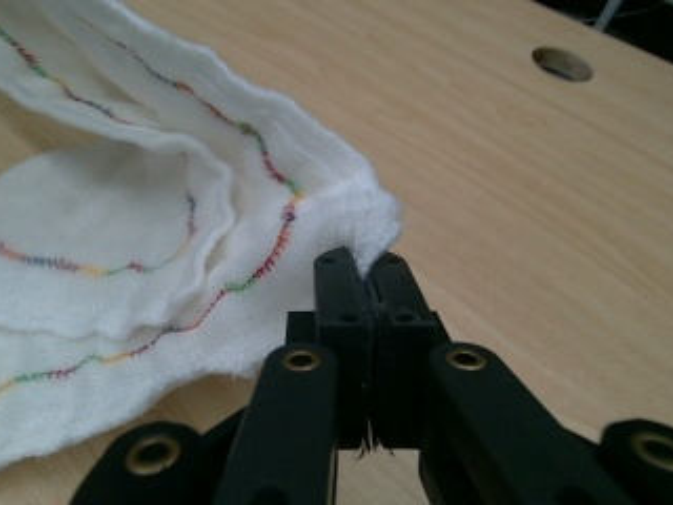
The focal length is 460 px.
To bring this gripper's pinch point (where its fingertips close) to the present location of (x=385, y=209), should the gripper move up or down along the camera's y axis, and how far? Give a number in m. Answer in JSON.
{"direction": "up", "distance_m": 0.019}

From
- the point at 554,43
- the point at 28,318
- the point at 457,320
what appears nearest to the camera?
the point at 28,318

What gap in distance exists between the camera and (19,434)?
0.14 metres

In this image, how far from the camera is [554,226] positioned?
10.15 inches

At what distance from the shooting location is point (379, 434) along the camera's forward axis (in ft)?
0.26

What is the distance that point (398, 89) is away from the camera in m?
0.31

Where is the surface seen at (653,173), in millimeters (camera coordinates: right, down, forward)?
(204, -51, 300)

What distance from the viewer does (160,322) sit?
164 mm

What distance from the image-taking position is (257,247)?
12.4 centimetres

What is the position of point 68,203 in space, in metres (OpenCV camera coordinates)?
(-0.122, -0.023, 0.202)

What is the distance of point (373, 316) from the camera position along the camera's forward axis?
0.08 m

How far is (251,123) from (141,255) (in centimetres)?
9.0

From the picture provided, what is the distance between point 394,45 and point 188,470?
35.2 centimetres

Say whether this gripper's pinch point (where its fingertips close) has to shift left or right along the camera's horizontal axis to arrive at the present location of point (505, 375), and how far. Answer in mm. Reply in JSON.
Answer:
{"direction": "right", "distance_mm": 20}

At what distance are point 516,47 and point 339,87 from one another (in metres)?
0.17

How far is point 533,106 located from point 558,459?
32.2 cm

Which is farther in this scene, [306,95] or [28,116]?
[306,95]

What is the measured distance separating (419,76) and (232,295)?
25.4cm

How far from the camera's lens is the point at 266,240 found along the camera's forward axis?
4.79 inches

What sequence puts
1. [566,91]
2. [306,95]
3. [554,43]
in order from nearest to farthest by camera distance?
1. [306,95]
2. [566,91]
3. [554,43]

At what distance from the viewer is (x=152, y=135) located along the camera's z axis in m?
0.16

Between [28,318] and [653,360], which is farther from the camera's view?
[653,360]

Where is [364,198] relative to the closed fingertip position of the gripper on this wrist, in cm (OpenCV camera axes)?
(0.3, -2.2, 0.4)

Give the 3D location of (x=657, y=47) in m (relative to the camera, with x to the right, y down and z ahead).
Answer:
(1.251, -0.801, 1.824)

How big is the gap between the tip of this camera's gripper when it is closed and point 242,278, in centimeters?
3.4

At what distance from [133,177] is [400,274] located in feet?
0.53
